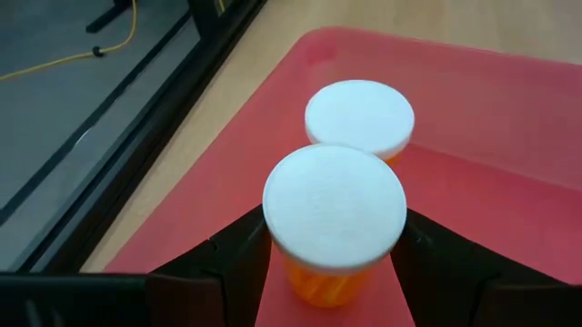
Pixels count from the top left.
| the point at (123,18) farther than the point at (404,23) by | 1.744 meters. |
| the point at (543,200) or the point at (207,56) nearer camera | The point at (543,200). |
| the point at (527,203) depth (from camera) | 0.164 meters. |
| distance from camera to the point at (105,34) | 1.918 meters. |
